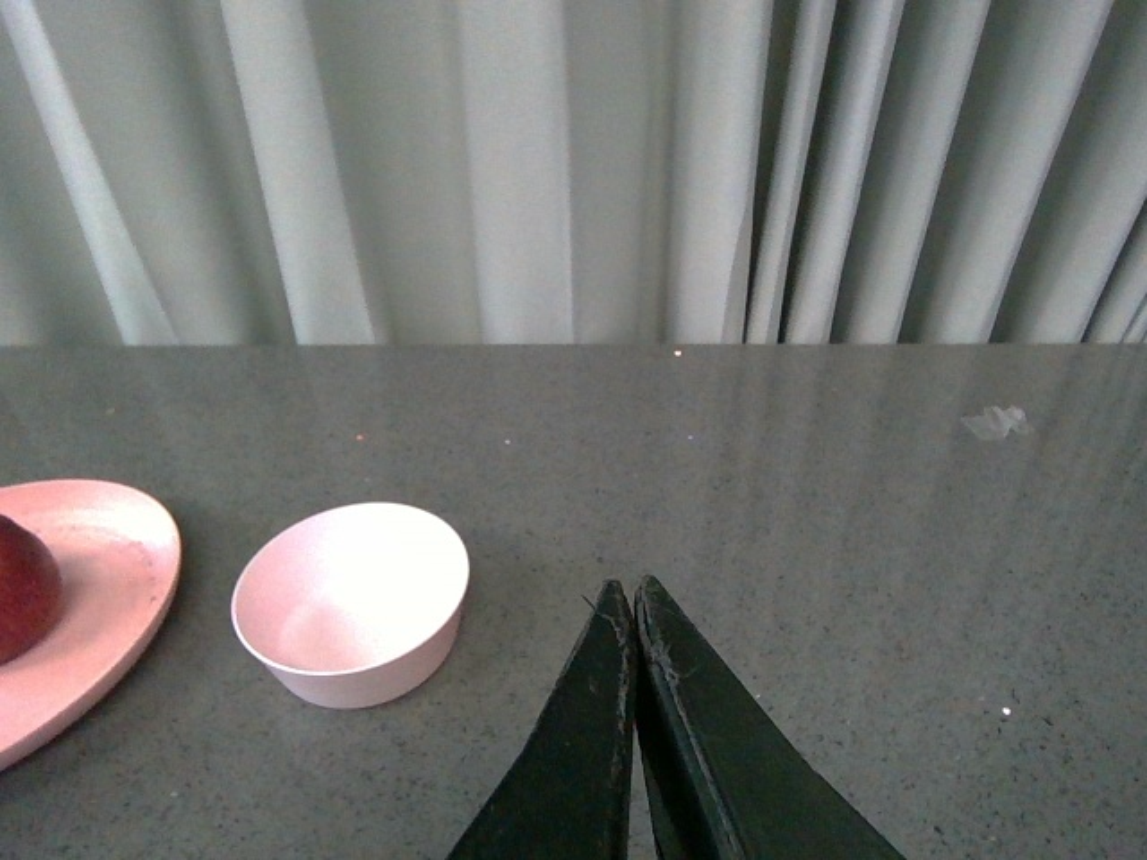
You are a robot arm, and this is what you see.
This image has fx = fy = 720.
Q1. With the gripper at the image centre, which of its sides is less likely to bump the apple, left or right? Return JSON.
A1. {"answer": "right"}

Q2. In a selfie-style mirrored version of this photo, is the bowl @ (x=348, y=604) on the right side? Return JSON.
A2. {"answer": "yes"}

